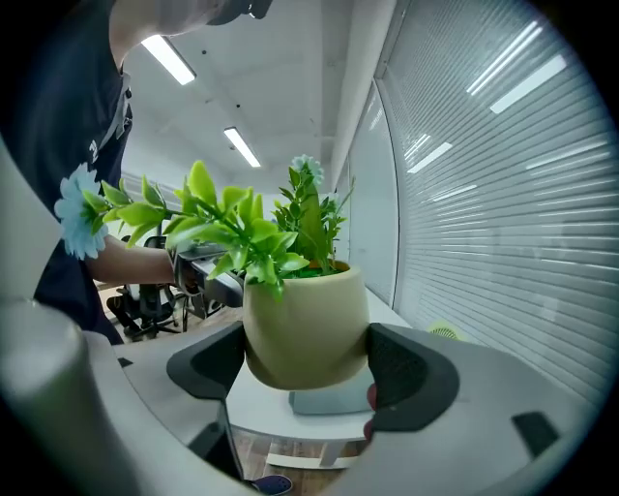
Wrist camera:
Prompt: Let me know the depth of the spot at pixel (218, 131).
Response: 2.03 m

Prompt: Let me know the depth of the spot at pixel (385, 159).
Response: 0.77 m

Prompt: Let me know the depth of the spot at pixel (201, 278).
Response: 0.14 m

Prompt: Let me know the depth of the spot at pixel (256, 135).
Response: 2.34 m

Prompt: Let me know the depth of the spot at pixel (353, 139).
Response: 1.39 m

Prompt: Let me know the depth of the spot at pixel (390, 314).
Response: 0.63 m

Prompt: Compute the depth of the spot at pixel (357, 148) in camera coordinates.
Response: 1.31 m

